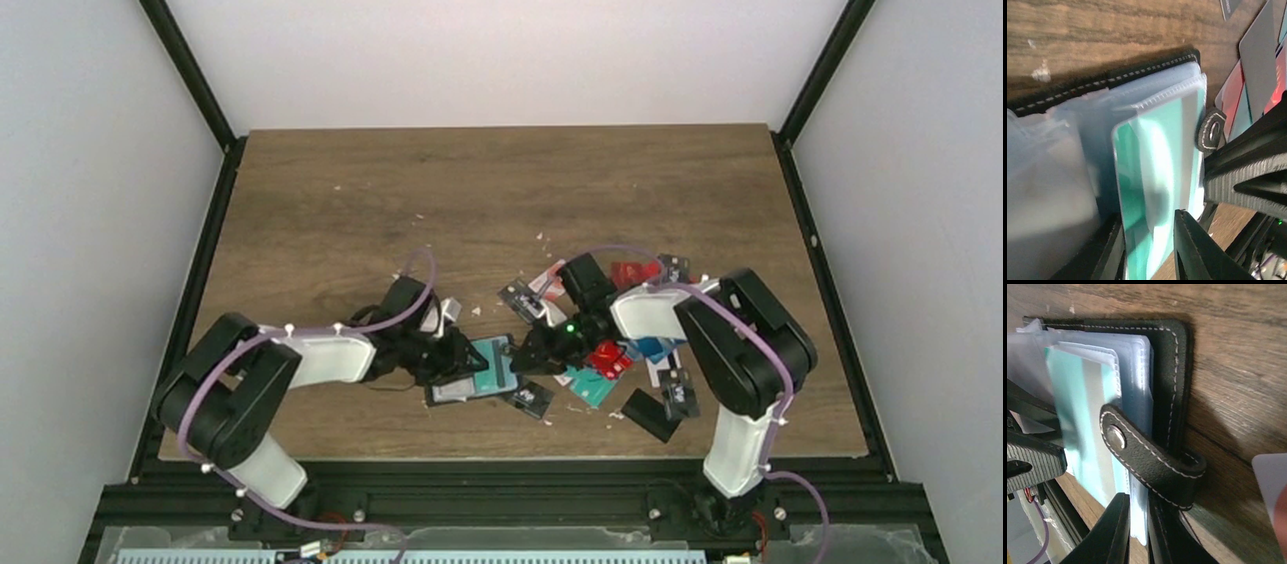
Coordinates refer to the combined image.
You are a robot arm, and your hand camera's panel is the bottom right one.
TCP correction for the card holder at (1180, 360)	right by 1.2 centimeters, then up by 6.0 centimeters
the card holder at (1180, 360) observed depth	6.9 centimeters
